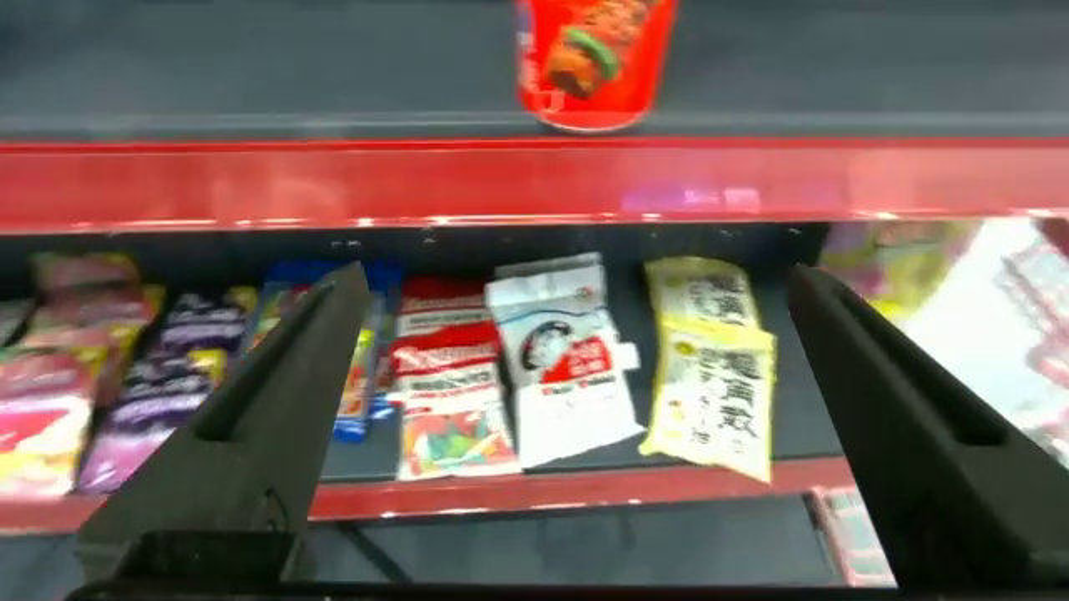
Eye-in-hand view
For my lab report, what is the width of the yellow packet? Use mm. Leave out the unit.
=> 129
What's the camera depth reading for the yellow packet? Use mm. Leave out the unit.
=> 647
